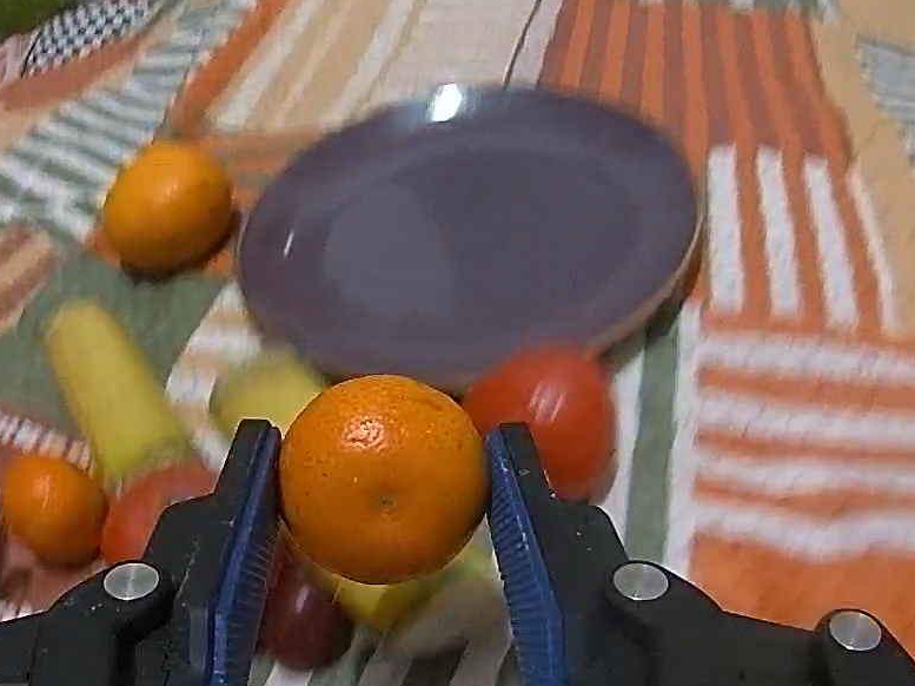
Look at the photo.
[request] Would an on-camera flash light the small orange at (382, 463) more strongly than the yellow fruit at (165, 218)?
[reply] Yes
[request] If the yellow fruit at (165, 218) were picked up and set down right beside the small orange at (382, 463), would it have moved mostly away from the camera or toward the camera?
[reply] Toward the camera
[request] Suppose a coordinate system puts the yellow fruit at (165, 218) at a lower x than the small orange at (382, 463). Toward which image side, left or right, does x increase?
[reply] Right
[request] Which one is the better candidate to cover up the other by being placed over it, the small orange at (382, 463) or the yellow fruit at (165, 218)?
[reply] The yellow fruit
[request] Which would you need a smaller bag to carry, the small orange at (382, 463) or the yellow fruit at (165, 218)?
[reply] The small orange
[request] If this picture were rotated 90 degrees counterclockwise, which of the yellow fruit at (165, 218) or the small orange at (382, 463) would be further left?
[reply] The yellow fruit
